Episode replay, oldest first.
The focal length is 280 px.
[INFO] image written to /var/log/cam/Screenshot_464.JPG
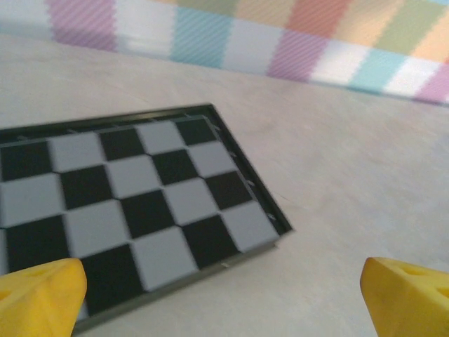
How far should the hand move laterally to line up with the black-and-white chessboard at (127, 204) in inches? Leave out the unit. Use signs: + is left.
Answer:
3.1
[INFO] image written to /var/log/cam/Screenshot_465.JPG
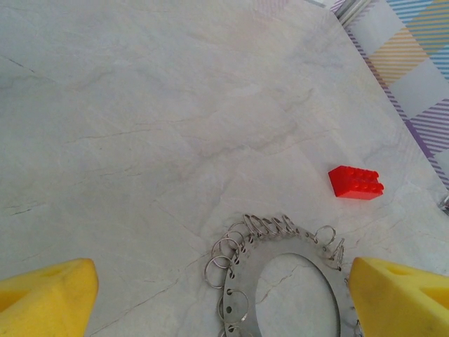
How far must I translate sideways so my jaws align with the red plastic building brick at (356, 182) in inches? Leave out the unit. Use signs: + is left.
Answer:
-5.9
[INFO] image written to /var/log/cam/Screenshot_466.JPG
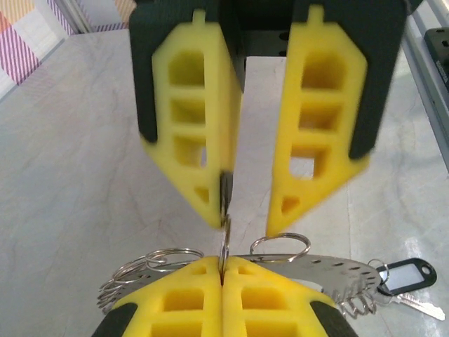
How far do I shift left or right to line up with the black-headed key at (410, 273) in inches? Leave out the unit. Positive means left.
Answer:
-5.9
